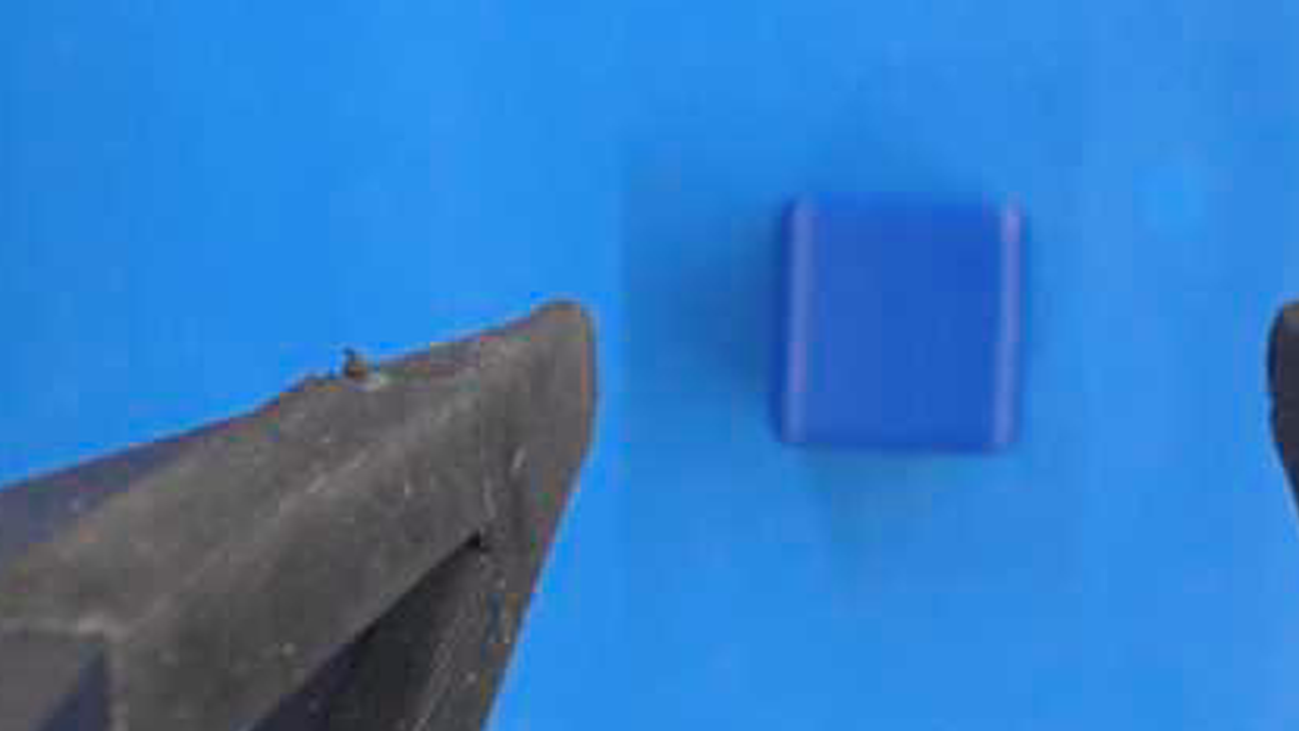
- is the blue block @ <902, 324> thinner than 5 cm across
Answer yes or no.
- Yes
